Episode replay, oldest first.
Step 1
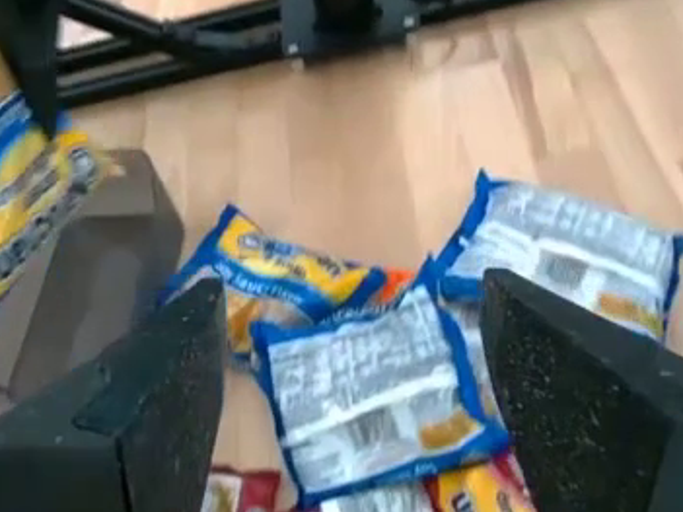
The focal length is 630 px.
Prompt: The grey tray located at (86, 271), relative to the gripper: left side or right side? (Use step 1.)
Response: Left.

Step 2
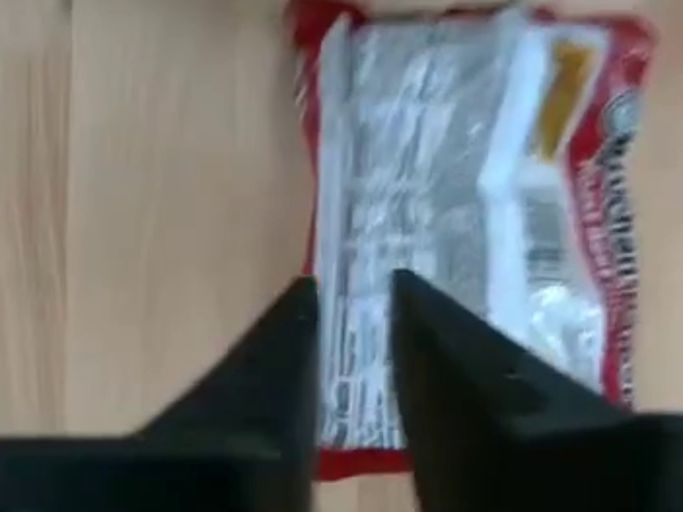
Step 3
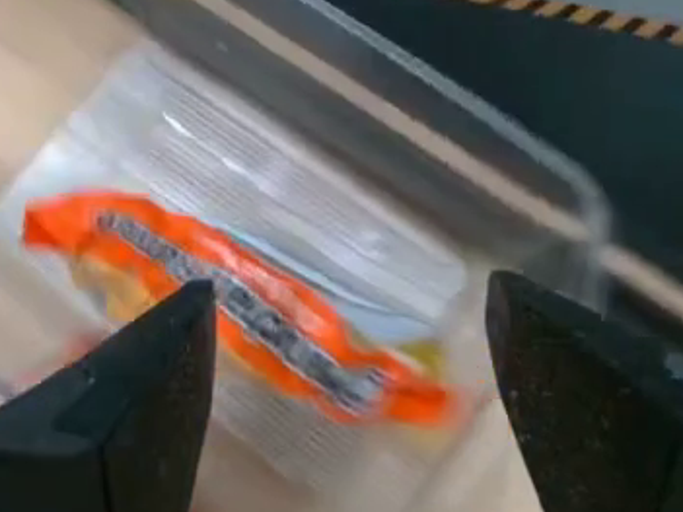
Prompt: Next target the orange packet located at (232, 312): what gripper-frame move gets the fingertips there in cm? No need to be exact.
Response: Left by 3 centimetres / down by 8 centimetres / forward by 14 centimetres.

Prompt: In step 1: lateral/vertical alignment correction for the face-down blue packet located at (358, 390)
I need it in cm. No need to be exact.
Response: Right by 3 centimetres / down by 17 centimetres.

